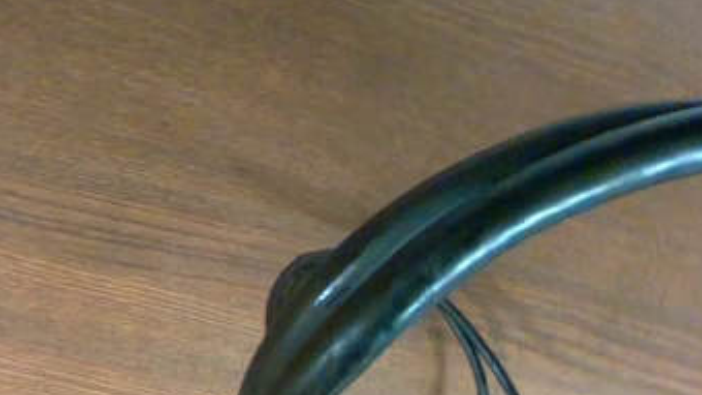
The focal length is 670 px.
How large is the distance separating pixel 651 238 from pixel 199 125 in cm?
28.2

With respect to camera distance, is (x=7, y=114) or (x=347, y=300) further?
(x=7, y=114)

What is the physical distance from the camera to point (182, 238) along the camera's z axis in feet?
1.101

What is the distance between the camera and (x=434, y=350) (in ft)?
1.247

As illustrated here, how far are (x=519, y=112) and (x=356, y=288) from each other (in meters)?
0.354

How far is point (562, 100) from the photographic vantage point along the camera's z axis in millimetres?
417

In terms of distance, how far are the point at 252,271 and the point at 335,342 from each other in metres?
0.282

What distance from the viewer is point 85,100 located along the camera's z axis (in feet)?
1.060

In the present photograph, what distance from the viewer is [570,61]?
16.59 inches

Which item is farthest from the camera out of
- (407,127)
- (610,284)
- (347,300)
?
(610,284)

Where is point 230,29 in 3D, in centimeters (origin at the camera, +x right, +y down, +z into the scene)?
(-6.4, -8.8, 35.1)

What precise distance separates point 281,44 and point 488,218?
12.00 inches

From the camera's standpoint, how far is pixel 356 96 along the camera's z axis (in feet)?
1.224

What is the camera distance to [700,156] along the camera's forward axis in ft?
0.249

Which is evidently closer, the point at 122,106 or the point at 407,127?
the point at 122,106

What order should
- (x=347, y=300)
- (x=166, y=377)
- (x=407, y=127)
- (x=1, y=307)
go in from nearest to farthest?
(x=347, y=300), (x=1, y=307), (x=166, y=377), (x=407, y=127)

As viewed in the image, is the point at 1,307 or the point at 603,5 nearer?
the point at 1,307

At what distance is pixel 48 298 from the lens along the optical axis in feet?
1.022

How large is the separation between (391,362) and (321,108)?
143mm

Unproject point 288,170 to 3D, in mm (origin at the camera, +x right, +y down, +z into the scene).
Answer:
(-34, -14, 357)

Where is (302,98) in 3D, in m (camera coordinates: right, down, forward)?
(-0.027, -0.053, 0.362)

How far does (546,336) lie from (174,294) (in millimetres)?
216

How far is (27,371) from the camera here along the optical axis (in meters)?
0.306
